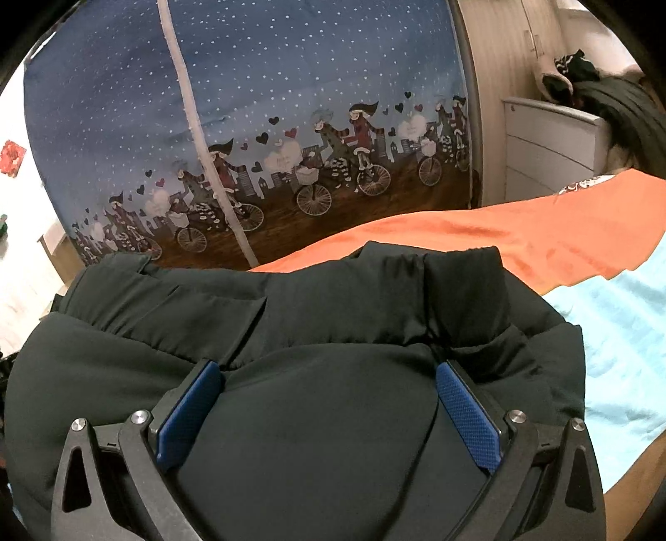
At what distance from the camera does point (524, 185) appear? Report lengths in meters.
0.632
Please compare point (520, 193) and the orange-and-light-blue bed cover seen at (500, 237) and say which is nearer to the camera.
orange-and-light-blue bed cover seen at (500, 237)
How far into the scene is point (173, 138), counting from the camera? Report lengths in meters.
0.469
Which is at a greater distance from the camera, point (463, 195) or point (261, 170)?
point (463, 195)
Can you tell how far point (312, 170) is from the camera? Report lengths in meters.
0.591
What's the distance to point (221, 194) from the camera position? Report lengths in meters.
0.585
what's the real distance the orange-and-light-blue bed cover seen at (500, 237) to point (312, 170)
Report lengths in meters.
0.517
